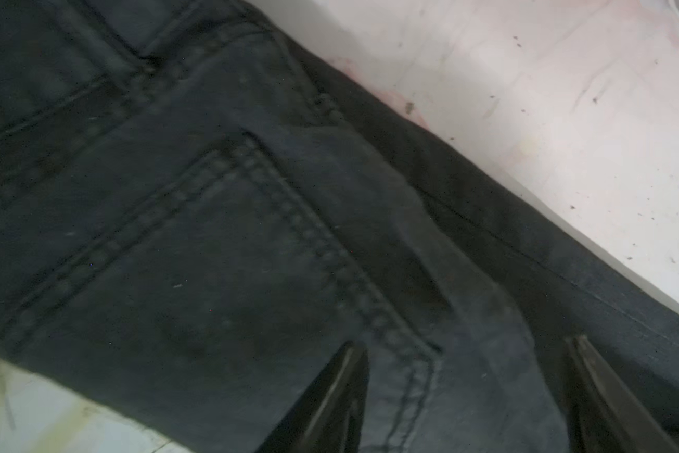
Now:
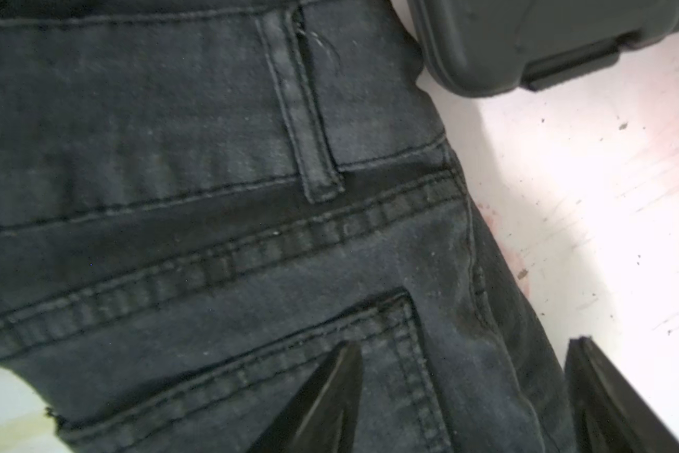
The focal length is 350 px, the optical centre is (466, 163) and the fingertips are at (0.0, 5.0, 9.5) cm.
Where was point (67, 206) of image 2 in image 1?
out of view
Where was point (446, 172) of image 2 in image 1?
[242, 18]
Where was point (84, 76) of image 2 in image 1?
out of view
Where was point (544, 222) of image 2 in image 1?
[400, 47]
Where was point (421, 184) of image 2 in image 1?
[215, 33]
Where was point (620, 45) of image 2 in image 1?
out of view
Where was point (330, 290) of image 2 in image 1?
[165, 148]
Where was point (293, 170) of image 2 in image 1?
[99, 70]
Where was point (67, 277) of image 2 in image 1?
out of view
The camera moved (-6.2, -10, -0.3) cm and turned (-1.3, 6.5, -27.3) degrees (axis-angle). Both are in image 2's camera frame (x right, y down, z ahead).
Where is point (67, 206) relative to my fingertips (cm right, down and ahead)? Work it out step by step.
Match in image 1: out of view, so can't triangulate
Depth ≈ 10.6 cm
Right of the camera = (x - centre x) × depth / focal length = (67 - 466) × 10.6 / 350 = -12.1 cm
Down from the camera = (y - centre y) × depth / focal length = (206 - 163) × 10.6 / 350 = 1.3 cm
From the fingertips = (right, down, depth) - fingertips = (-12.1, 1.3, 10.6) - (0.0, 5.0, 9.5) = (-12.1, -3.7, 1.1) cm
If I closed now, would that point be between the fingertips? no
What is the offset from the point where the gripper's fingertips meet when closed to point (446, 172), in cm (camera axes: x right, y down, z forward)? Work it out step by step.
Match in image 1: (242, 18)
Lens distortion: small
Without the rotation = (242, 18) rotated by (1.3, -6.5, 27.3) degrees = (284, -106)
Disparity in y = -106 - 172 = -278 px
Pixels from centre = -106 - 163 = -269 px
Depth = (focal length × move down - pixels from centre × move ahead) / disparity = (350 × (-10) - (-269) × (-0.3)) / (-278) = (-3500 - 80.7) / (-278) = -3580.7 / (-278) = 12.9 cm
Right of the camera = (x - centre x) × depth / focal length = (446 - 466) × 12.9 / 350 = -0.7 cm
Down from the camera = (y - centre y) × depth / focal length = (172 - 163) × 12.9 / 350 = 0.3 cm
From the fingertips = (right, down, depth) - fingertips = (-0.7, 0.3, 12.9) - (0.0, 5.0, 9.5) = (-0.7, -4.7, 3.4) cm
If I closed now, would that point be between the fingertips? no
